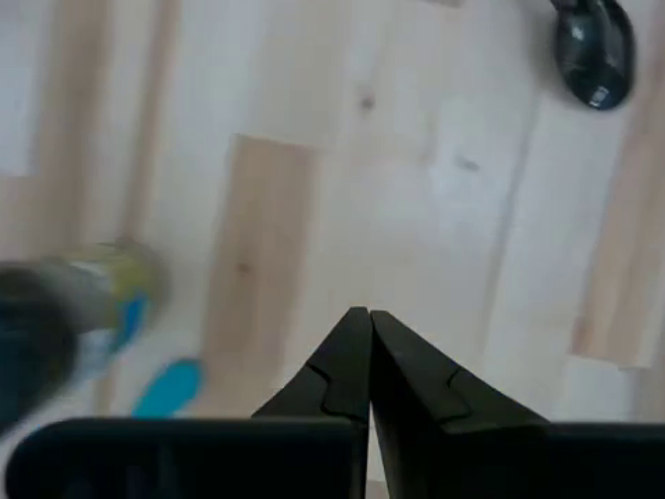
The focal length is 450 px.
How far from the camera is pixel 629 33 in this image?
0.662 ft

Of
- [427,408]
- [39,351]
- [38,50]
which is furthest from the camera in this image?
[38,50]

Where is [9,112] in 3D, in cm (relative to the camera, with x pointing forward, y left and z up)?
(19.5, 14.2, 6.0)

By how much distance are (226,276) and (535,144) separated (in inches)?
6.15

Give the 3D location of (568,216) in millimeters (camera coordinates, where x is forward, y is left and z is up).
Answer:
(214, -112, 15)

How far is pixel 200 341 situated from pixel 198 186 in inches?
2.83

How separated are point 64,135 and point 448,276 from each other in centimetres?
18.6

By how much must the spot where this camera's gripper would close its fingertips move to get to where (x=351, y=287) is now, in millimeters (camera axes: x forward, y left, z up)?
(102, 1, 1)

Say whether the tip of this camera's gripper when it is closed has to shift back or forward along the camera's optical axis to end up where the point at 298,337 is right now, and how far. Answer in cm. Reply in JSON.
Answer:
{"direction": "forward", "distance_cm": 10.3}

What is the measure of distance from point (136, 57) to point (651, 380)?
0.951ft

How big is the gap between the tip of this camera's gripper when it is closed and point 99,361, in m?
0.091

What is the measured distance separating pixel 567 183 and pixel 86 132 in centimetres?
22.2

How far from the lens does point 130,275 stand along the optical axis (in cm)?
17.3

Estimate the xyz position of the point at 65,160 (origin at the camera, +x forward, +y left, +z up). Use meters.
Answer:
(0.198, 0.119, 0.040)

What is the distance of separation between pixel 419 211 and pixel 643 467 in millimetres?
179

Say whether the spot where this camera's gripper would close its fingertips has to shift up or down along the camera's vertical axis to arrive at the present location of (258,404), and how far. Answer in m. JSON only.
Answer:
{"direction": "down", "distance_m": 0.055}

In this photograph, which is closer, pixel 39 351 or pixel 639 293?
pixel 39 351

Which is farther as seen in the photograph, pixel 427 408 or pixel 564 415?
pixel 564 415

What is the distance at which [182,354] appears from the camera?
0.688 feet

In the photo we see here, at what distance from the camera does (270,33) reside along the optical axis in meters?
0.198

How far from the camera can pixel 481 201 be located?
211 mm

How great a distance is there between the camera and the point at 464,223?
212 mm

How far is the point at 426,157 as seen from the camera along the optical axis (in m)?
0.208

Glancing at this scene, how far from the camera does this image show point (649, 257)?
0.218m

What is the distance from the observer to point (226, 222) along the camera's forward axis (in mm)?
205

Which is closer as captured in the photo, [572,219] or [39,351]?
[39,351]

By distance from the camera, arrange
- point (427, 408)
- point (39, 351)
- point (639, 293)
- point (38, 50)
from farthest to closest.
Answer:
point (639, 293) > point (38, 50) > point (39, 351) > point (427, 408)
